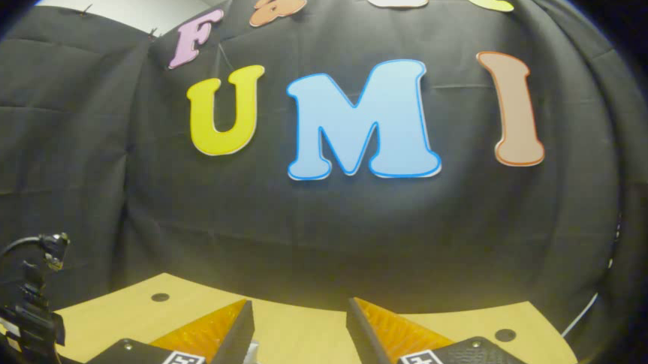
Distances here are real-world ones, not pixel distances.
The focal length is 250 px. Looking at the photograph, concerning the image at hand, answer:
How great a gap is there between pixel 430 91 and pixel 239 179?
600mm

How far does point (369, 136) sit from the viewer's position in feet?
1.857

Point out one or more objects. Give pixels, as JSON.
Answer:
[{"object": "stand", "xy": [33, 311]}]

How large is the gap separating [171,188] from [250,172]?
1.227 ft

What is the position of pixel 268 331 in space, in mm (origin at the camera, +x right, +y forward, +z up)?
(-118, 434, -379)

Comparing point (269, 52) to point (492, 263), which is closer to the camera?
point (492, 263)

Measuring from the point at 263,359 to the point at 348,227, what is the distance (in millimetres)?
400

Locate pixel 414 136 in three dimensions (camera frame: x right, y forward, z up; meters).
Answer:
(0.208, 0.522, 0.121)

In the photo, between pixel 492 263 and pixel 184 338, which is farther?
pixel 492 263

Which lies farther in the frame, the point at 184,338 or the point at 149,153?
the point at 149,153

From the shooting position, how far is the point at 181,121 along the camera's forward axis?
783mm

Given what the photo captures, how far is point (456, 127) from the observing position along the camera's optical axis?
0.483 metres

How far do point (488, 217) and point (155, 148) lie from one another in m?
1.175

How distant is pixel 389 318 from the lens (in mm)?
112

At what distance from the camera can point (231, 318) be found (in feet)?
0.358

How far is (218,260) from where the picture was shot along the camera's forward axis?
704mm

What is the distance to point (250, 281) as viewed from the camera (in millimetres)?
670

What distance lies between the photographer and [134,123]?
0.904 metres
